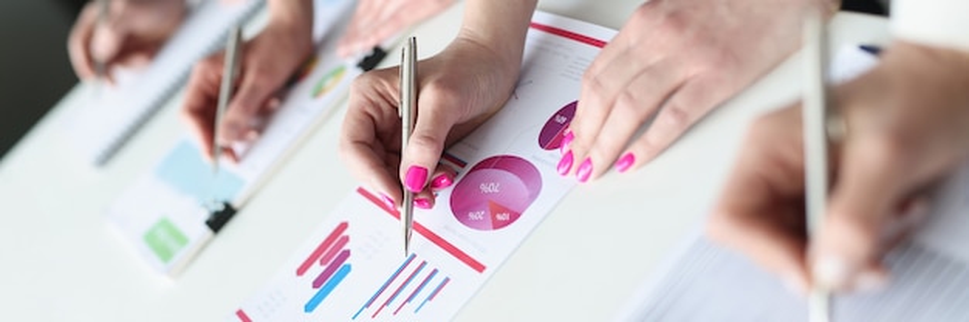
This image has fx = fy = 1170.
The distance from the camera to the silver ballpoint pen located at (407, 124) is 27.8 inches.
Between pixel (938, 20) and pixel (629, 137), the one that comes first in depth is pixel (938, 20).
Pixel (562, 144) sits 26.8 inches from the camera.
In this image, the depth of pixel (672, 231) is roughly 23.9 inches.
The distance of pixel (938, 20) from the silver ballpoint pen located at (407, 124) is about 12.1 inches.
